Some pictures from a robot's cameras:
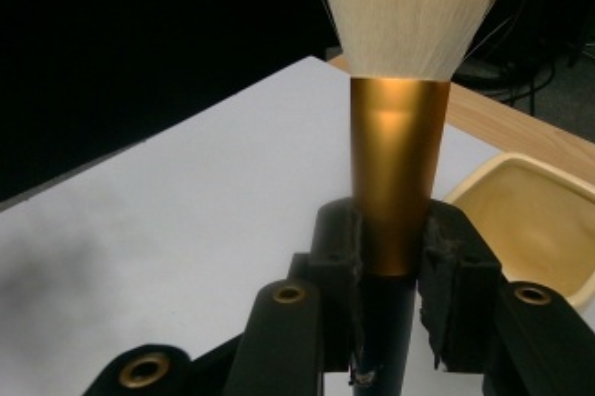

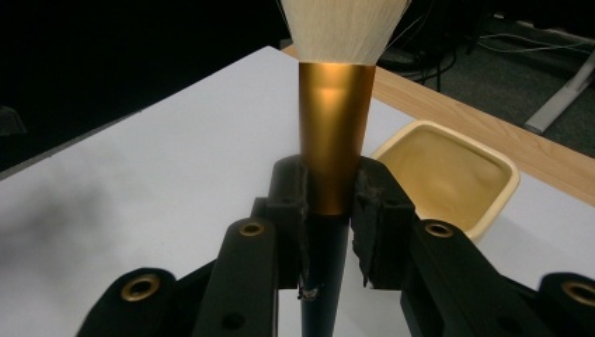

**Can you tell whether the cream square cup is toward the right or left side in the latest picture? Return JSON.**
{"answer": "right"}

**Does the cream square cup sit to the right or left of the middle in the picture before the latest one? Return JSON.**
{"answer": "right"}

